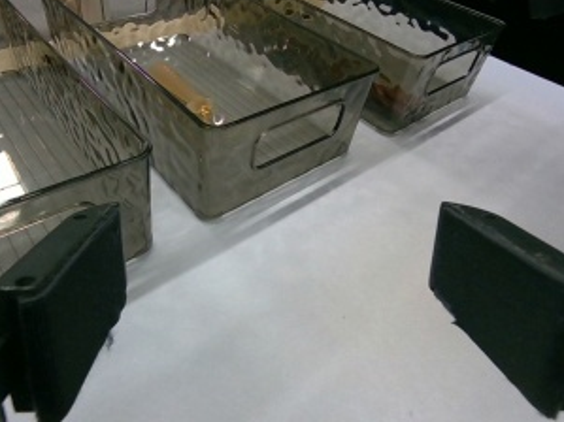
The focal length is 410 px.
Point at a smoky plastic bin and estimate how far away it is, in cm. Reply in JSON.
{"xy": [240, 91], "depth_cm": 39.7}
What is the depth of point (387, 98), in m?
0.352
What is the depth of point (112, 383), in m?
0.193
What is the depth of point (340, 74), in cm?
32.0
